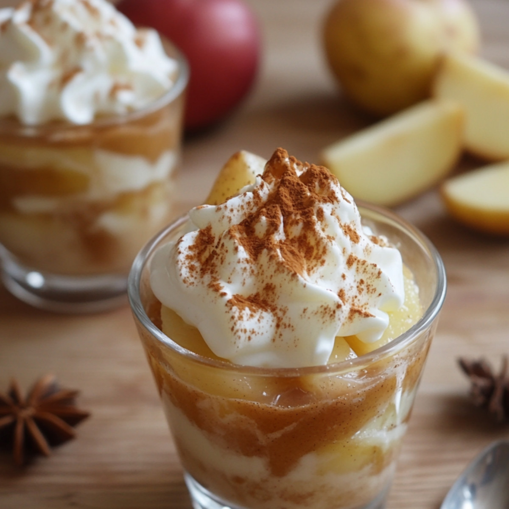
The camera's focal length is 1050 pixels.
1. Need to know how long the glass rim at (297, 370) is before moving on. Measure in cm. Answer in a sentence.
The object referred to as the glass rim at (297, 370) is roughly 7cm long.
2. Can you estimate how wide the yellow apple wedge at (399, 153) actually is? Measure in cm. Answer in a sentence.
The real width of the yellow apple wedge at (399, 153) is roughly 3cm.
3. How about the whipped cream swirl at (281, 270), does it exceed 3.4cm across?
yes
